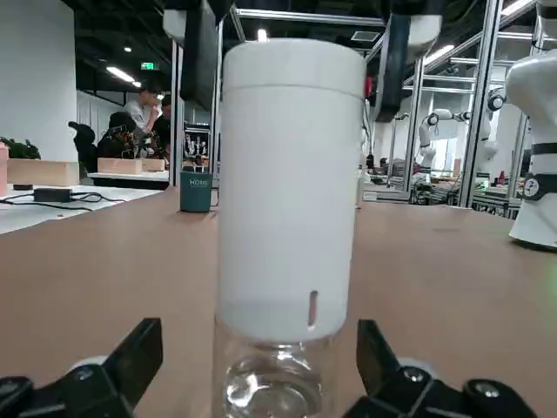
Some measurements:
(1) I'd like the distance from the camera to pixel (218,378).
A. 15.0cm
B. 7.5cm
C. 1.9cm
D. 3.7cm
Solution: A
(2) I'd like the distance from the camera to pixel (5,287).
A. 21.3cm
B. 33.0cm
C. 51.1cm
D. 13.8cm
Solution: B
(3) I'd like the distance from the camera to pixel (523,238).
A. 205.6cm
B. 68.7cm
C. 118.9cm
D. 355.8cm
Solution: B
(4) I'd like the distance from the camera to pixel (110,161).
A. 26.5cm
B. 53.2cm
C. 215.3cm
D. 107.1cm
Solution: C
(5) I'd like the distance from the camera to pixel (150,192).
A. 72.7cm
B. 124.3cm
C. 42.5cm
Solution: B
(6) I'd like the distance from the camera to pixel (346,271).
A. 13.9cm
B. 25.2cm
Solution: A
